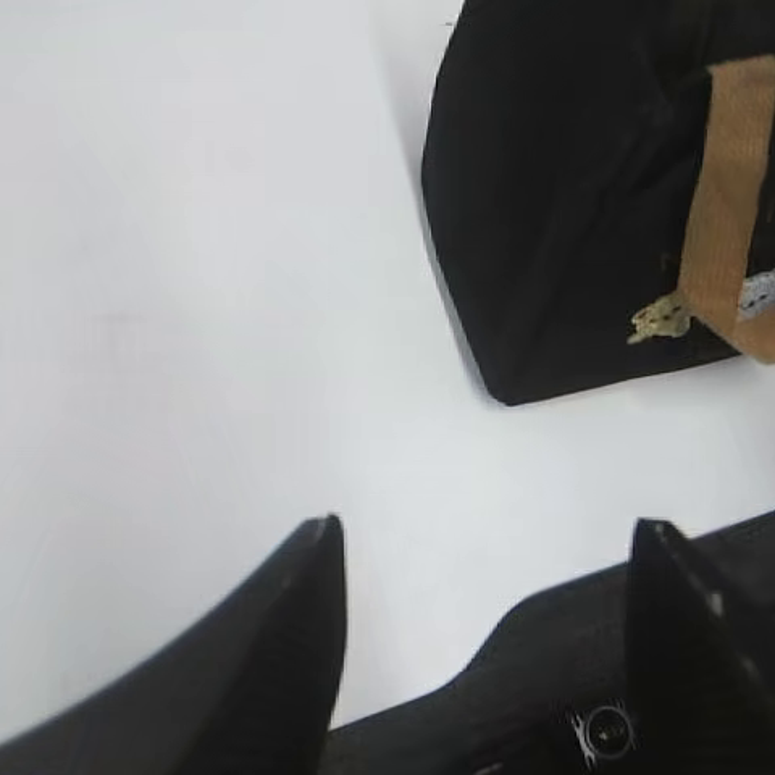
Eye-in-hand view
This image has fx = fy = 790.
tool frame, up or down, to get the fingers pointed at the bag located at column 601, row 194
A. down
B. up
B

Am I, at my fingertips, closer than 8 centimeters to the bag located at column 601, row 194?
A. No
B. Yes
A

